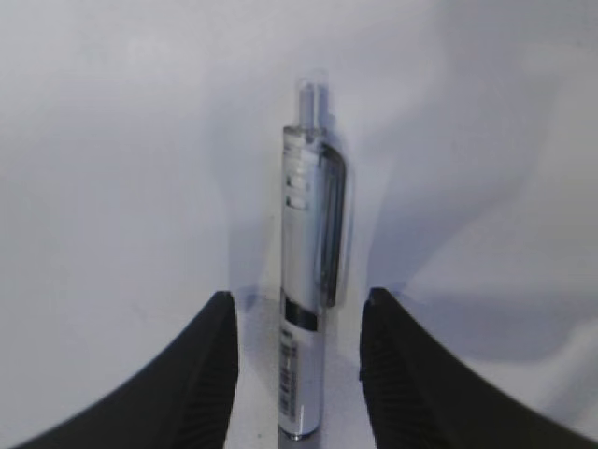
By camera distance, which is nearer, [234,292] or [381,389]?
[381,389]

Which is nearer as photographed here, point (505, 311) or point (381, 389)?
point (381, 389)

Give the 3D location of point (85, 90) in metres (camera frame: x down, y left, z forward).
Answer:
(-0.029, 0.055, 0.118)

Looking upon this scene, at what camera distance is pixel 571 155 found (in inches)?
4.46

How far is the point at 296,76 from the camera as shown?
113 mm

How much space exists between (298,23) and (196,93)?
0.030 m

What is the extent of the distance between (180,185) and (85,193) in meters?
0.026

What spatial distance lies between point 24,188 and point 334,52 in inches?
3.55

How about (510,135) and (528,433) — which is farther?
(510,135)

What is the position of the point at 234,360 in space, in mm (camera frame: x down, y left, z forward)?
(38, 16, 112)

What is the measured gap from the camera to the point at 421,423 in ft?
0.234

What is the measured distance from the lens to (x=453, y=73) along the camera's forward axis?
0.110 m

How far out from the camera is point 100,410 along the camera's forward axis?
6.8 cm

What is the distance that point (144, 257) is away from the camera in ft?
0.420

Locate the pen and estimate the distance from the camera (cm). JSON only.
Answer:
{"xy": [308, 271], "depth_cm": 11.6}

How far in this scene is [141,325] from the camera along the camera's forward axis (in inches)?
5.26

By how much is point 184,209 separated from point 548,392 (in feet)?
0.373

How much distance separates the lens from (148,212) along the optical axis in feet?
0.409
